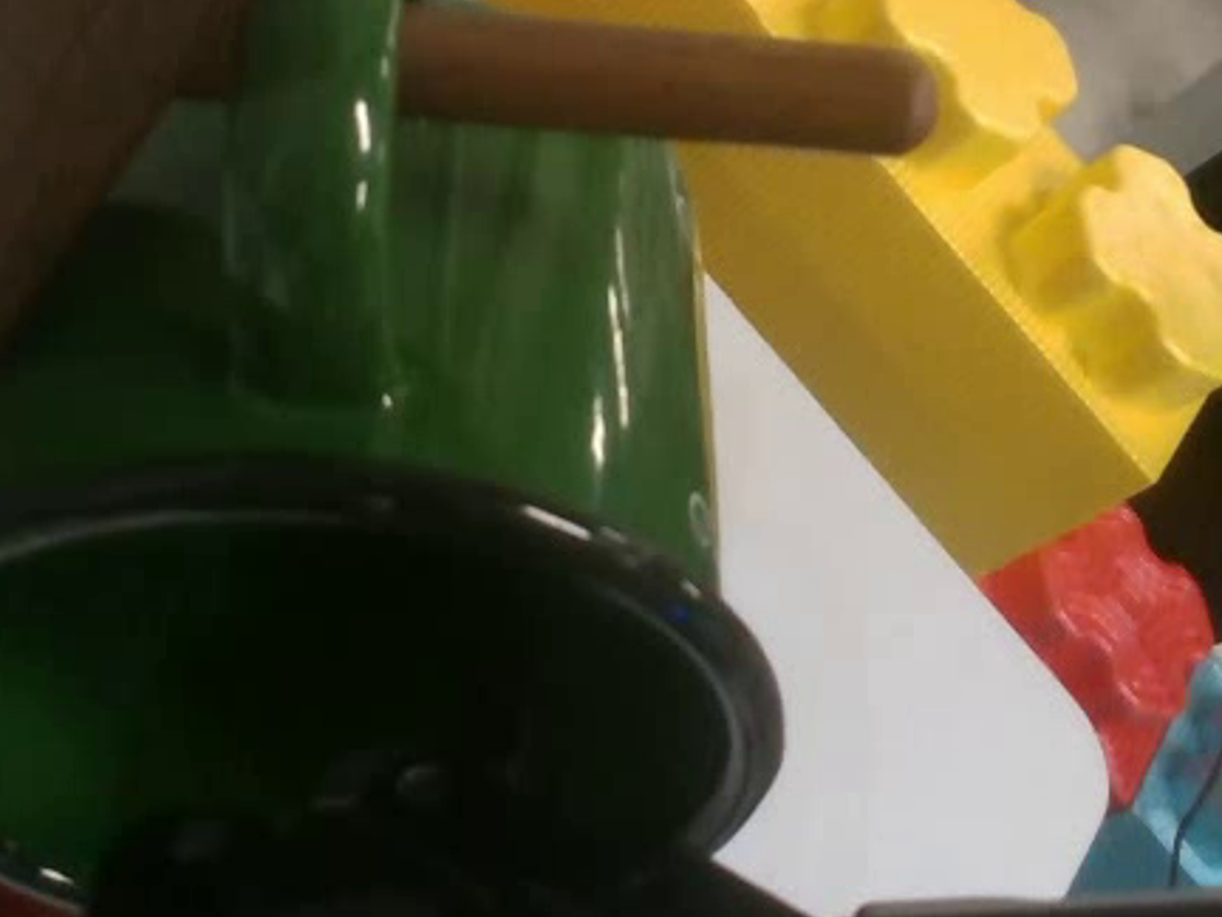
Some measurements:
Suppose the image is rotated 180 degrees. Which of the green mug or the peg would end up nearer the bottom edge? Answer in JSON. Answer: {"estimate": "the peg"}
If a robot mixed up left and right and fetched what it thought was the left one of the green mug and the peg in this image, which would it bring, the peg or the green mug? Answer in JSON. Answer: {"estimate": "the peg"}
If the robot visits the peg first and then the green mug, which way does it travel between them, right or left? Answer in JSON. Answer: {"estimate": "left"}
